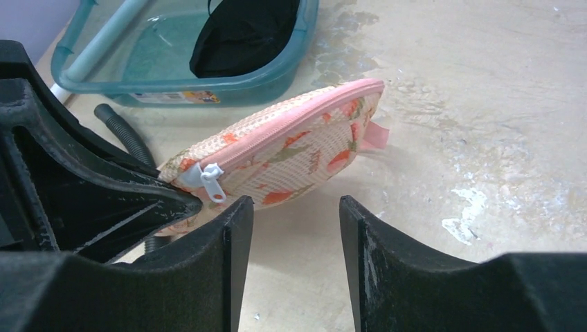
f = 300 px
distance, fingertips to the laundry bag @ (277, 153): 1.0 inches
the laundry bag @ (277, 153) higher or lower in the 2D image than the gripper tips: higher
